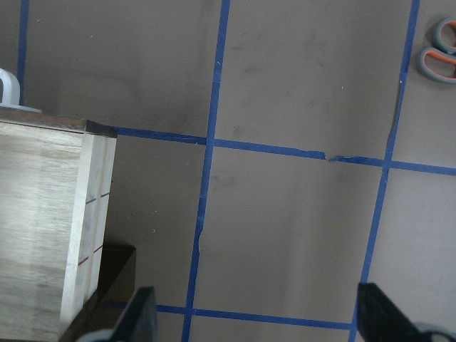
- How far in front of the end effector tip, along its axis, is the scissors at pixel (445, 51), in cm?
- About 28 cm
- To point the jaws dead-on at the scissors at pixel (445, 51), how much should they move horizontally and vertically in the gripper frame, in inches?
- 10 in right, 7 in up
